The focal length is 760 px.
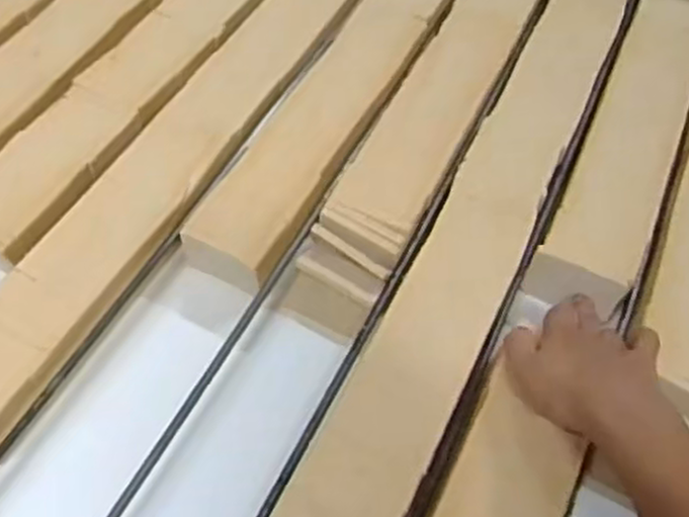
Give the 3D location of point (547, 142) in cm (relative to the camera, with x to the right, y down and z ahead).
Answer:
(18.4, -10.6, 69.5)

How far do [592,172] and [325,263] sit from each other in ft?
0.841

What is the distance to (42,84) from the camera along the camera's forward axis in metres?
0.704

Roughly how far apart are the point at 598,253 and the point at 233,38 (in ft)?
1.334

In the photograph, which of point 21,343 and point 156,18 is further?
point 156,18

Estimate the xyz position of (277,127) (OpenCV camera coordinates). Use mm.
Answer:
(-62, -121, 694)

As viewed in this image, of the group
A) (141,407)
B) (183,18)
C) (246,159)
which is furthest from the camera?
(183,18)

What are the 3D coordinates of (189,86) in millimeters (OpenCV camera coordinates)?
(-150, -166, 718)

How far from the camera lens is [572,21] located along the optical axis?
788 millimetres

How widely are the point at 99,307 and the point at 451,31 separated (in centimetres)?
43.9

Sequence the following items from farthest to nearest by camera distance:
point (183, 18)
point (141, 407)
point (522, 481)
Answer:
point (183, 18)
point (141, 407)
point (522, 481)

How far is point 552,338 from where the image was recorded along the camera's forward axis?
1.796 ft

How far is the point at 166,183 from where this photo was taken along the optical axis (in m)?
0.651

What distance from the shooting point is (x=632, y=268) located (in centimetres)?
62.9

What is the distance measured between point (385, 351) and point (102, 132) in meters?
0.331

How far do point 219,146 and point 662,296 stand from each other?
38.9cm

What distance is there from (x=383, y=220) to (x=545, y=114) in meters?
0.199

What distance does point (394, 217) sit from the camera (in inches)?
25.26

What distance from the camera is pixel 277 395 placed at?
60.5cm

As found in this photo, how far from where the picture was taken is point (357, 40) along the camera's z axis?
2.487 ft

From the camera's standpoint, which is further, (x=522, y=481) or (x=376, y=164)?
(x=376, y=164)

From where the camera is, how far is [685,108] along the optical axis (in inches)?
28.86

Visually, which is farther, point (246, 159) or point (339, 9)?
point (339, 9)
